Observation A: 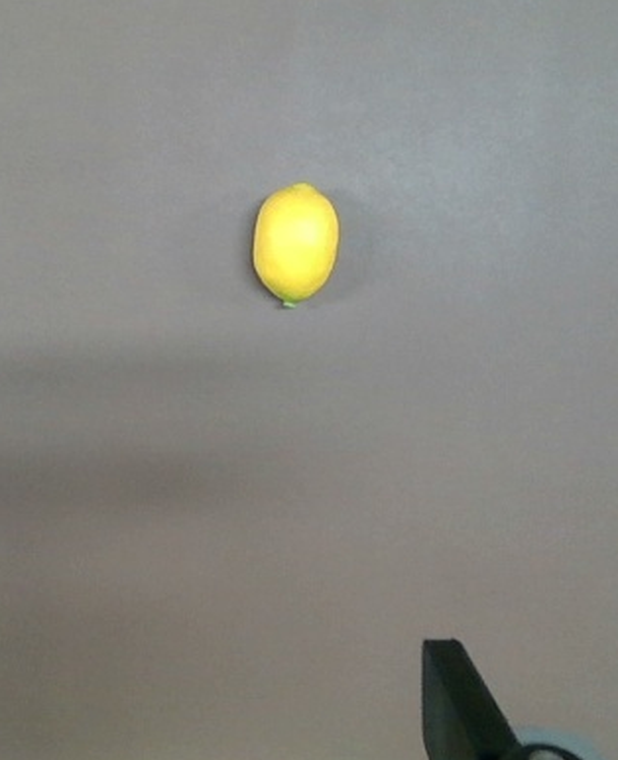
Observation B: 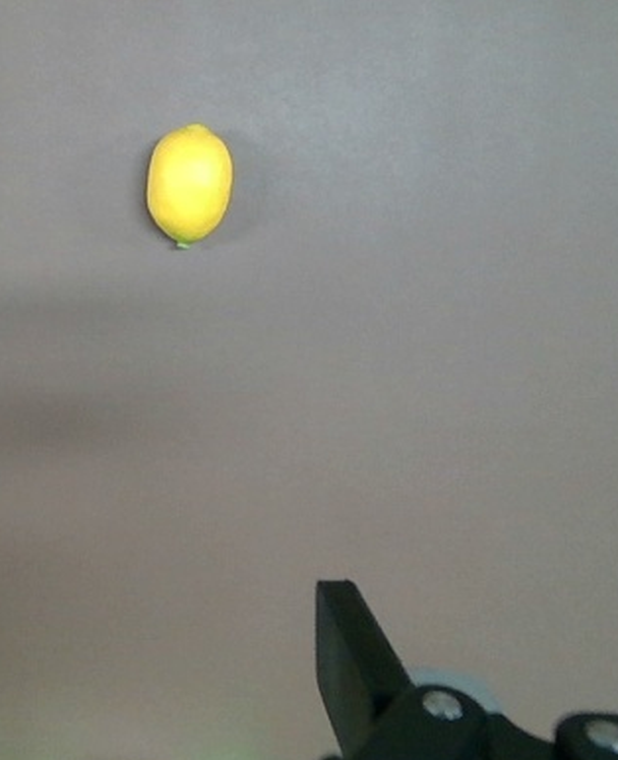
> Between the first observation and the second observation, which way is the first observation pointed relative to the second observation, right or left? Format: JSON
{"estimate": "left"}
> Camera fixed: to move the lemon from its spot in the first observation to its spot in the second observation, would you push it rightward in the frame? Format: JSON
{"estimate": "no"}
